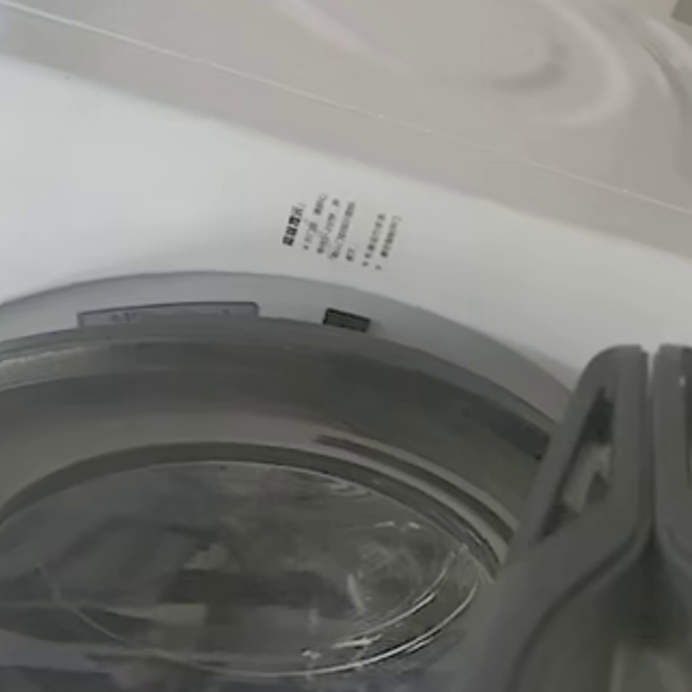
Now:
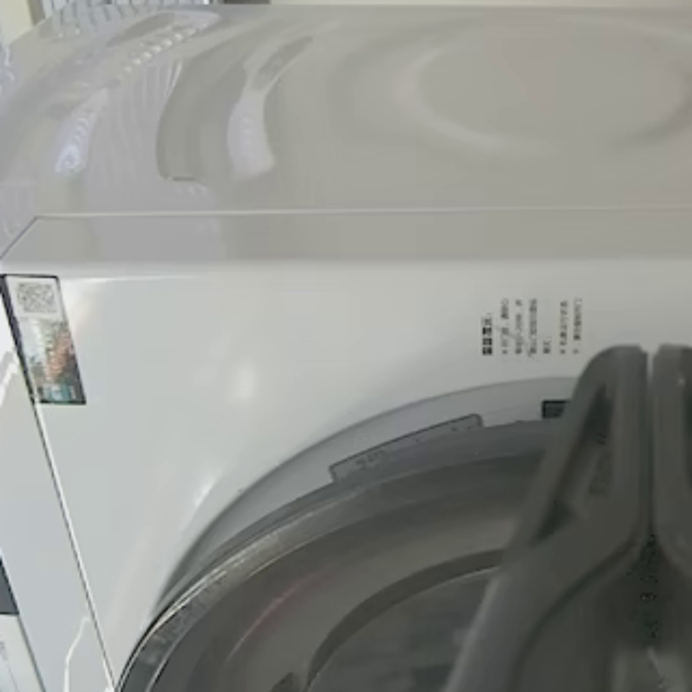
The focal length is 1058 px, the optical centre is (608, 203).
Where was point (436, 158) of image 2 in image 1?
[285, 35]
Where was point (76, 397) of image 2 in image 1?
out of view
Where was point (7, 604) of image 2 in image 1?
out of view
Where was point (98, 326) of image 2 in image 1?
out of view
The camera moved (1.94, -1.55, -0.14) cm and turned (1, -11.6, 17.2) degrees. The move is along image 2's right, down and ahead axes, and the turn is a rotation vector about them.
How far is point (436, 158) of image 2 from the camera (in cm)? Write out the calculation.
Match in image 1: (285, 35)
Lens distortion: small
Without the rotation = (285, 35) rotated by (-1, 11.6, -17.2) degrees = (475, 128)
Parallax in x = 475 − 436 = 39 px
Pixels from centre = 475 − 608 = -133 px
Depth = (focal length × move right − pixels from centre × move ahead) / parallax = (1058 × 1.94 − (-133) × (-0.14)) / 39 = (2052.52 − 18.62) / 39 = 2033.9 / 39 = 52.2 cm
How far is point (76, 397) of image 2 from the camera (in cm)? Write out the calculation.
Match in image 1: out of view, so can't triangulate
Estimated depth ≈ 45.4 cm
